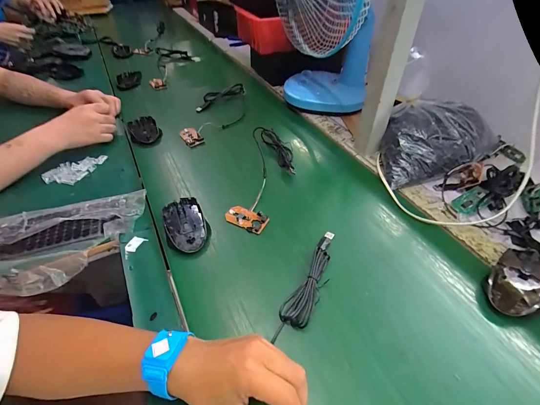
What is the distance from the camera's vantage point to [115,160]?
58.8cm

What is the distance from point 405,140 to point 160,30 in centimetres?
108.3

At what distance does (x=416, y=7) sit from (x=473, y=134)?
0.25m

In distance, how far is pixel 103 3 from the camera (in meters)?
1.33

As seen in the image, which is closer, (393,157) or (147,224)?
(147,224)

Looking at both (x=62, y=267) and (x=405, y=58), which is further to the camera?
(x=405, y=58)

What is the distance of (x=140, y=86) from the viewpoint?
84.6 cm

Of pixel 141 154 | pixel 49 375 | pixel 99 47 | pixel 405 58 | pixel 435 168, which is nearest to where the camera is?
pixel 49 375

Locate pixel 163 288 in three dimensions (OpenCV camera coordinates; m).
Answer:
(-0.146, 0.118, 0.398)

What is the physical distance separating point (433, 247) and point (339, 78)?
0.52 m

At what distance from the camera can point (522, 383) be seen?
0.31 meters

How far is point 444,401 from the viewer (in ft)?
0.98

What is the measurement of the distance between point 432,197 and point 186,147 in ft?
1.61

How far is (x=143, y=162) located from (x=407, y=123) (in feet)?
1.73

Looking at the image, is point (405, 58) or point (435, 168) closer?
point (405, 58)

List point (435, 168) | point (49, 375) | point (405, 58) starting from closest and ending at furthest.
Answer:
1. point (49, 375)
2. point (405, 58)
3. point (435, 168)

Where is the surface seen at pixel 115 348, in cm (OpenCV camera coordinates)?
(-16.8, 16.0, 31.7)

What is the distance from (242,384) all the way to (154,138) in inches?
21.71

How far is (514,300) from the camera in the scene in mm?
347

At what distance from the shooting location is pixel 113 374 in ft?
1.04

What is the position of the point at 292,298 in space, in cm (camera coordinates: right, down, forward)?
(2.9, 12.4, 37.3)

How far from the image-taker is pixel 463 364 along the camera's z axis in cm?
31.9

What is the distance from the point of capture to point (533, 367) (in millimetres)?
318
